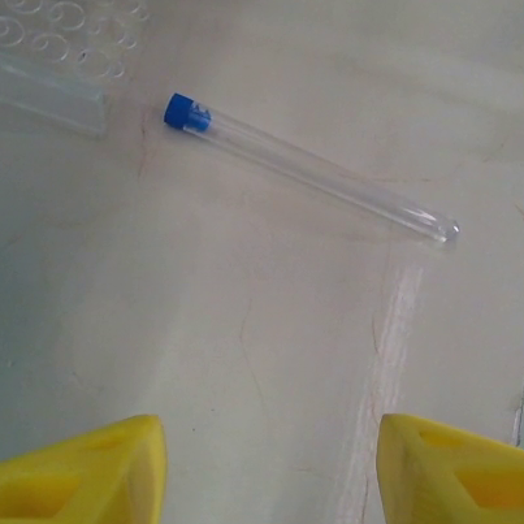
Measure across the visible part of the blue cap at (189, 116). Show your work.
True span ≈ 2.2 cm
Edge pixels: (166, 107), (210, 124)
Apparent span = √((210 − 166)² + (124 − 107)²) = 47 px
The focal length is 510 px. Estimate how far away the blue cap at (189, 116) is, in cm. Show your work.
Distance from the camera = focal length × true span / apparent span = 510 × 2.2 / 47 = 23.9 cm
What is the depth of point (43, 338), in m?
0.211
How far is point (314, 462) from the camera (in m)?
0.221
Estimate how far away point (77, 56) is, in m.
0.253
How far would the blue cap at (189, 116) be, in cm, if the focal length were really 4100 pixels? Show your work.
Distance from the camera = focal length × true span / apparent span = 4100 × 2.2 / 47 = 191.9 cm
